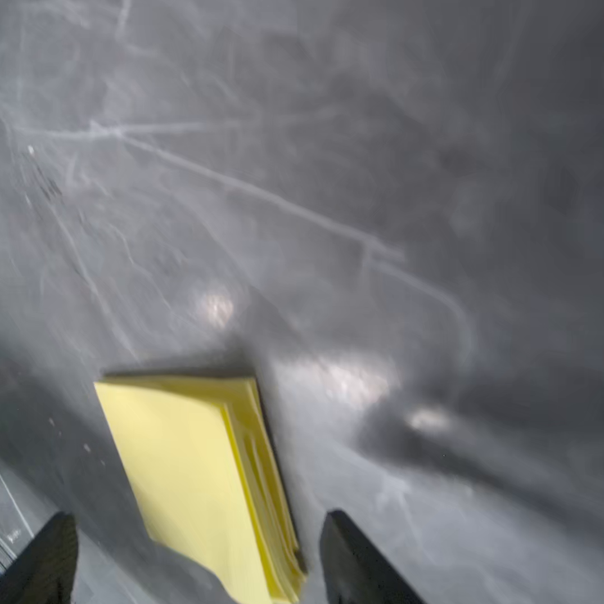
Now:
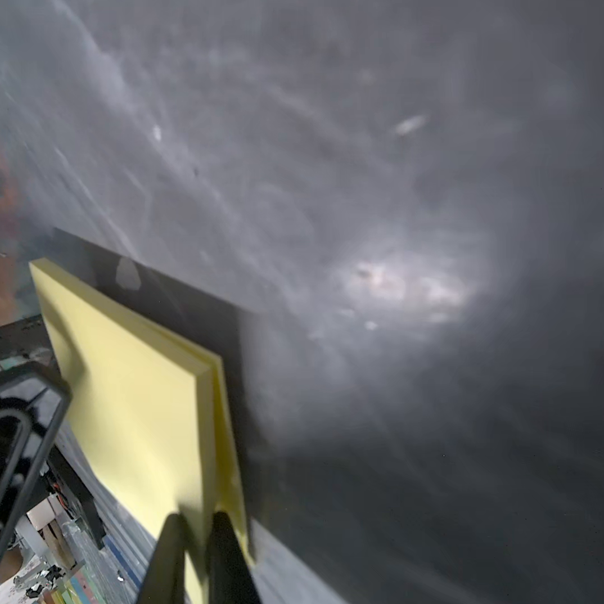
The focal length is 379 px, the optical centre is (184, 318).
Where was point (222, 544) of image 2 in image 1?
moved
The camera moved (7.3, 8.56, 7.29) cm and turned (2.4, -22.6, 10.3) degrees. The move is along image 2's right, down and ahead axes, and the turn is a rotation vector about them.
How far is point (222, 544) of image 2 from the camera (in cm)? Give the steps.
In image 1: it moved, so can't triangulate
Depth by eye ≈ 8.2 cm
